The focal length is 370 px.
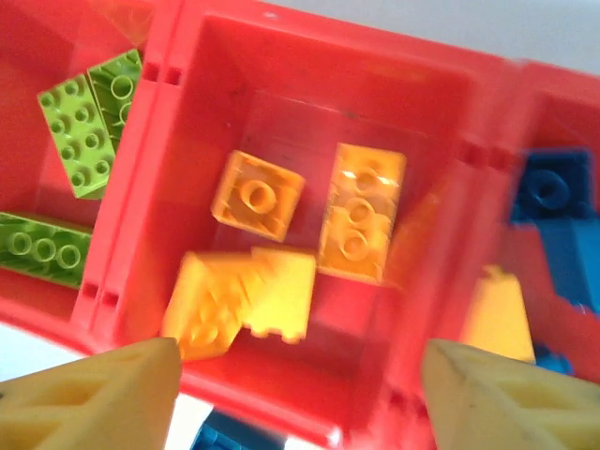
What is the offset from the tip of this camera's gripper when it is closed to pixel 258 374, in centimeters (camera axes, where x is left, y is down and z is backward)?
(2.2, 4.2, -9.3)

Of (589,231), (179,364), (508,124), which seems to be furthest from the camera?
(589,231)

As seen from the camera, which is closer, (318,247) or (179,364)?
(179,364)

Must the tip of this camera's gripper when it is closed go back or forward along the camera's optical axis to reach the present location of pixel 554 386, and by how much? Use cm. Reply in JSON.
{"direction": "back", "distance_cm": 2.5}

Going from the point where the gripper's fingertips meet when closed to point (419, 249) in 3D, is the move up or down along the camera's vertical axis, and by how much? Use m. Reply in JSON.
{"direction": "up", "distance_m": 0.024}

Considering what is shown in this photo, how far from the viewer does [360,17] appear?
0.671 feet

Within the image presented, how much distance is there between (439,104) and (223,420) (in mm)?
198

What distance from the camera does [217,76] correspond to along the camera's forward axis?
15.9cm

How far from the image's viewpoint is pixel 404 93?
15.3 centimetres

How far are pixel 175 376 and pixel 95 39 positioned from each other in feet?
0.68

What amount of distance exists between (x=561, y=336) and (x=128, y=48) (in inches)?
11.09

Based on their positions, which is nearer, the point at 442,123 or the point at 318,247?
the point at 442,123

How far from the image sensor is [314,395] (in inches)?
7.13

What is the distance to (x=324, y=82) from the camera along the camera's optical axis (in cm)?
16.9

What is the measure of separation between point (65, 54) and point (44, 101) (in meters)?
0.03

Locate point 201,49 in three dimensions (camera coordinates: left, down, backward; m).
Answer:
(0.038, -0.068, -0.141)

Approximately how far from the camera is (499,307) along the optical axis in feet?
0.54

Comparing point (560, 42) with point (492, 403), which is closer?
point (492, 403)

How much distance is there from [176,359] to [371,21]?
0.20 m

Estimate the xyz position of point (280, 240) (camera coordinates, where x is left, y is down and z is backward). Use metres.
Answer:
(0.010, 0.009, -0.207)

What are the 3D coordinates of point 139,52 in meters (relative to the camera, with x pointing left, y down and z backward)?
(0.086, -0.093, -0.198)

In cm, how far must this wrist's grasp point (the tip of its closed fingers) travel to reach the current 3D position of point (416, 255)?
6.6

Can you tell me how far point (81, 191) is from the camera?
205 mm

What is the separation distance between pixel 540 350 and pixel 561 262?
4.3 cm

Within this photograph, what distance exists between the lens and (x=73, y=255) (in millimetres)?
205

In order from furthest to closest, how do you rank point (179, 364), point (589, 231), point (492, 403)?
point (589, 231) > point (179, 364) > point (492, 403)

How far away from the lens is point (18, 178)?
215mm
